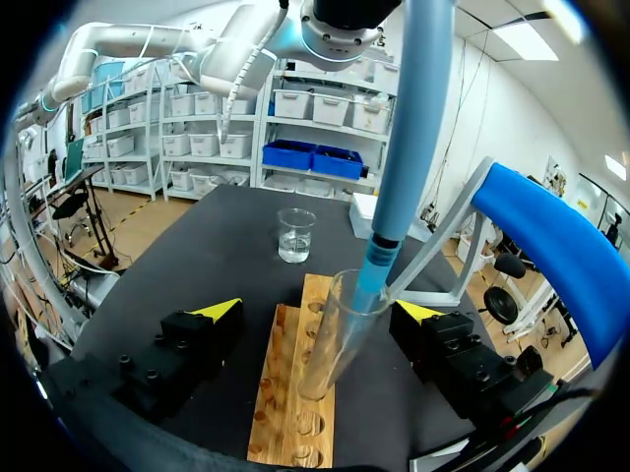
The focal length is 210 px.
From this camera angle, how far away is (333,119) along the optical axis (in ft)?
4.758

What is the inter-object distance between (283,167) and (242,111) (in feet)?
2.134

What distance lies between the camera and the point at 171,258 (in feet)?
1.044

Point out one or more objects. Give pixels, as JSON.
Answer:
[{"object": "test tube", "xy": [330, 344]}]

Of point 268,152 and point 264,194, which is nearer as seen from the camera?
point 264,194

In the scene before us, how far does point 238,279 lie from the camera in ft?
1.047

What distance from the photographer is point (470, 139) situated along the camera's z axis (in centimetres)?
189.3

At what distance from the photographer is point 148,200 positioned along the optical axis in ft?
6.199

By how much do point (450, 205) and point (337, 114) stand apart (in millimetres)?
1948

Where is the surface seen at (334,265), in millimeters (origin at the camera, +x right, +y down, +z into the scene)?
(28, 68, 390)

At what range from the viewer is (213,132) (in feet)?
6.425

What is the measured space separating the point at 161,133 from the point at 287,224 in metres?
2.235

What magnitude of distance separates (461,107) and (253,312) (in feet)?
9.122

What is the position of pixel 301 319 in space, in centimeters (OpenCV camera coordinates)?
(-1.7, 8.5, 18.5)

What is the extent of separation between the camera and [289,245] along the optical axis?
0.359 m

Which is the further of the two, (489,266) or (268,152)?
(489,266)

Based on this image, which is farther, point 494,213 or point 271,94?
point 271,94

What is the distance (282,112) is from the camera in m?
1.460
